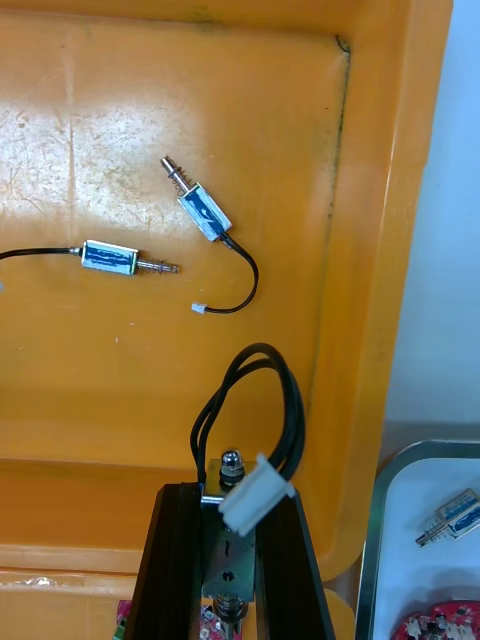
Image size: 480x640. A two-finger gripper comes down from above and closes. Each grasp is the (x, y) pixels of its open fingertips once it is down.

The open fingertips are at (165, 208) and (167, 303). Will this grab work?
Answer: No

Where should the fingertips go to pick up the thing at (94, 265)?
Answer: [[129, 290], [138, 229]]

